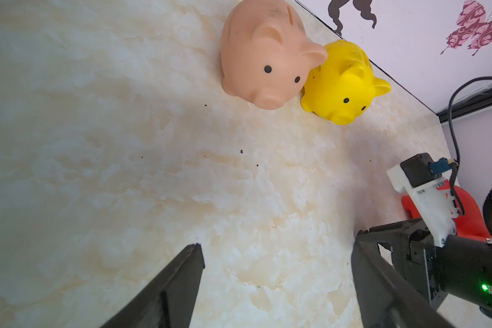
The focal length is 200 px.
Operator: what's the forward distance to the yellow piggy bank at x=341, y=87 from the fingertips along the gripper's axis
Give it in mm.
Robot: 209 millimeters forward.
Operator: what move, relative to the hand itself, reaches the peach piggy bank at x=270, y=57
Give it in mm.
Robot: Go 4 millimeters to the left, 66 millimeters up and 146 millimeters forward.
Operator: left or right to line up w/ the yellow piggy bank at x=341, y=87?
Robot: Going by the photo, right.
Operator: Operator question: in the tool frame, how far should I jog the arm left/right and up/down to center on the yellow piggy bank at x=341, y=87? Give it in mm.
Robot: The alignment correction needed for the yellow piggy bank at x=341, y=87 in the end effector's frame is 88 millimeters to the right and 24 millimeters up.
